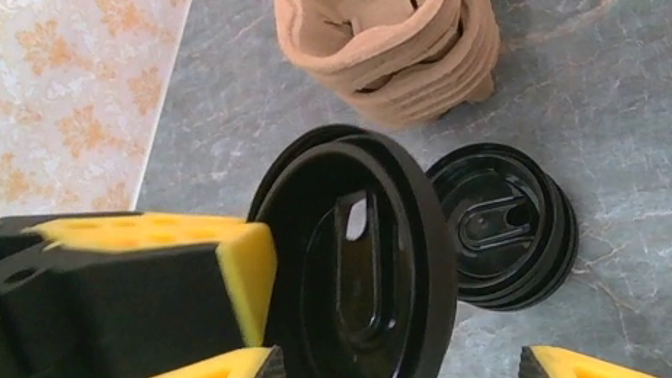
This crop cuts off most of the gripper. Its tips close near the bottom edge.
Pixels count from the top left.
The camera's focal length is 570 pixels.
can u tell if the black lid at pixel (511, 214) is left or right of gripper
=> right
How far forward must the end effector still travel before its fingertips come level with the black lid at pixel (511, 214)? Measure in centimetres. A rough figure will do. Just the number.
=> 20
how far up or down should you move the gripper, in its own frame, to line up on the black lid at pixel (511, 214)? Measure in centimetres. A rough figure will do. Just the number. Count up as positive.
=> -9
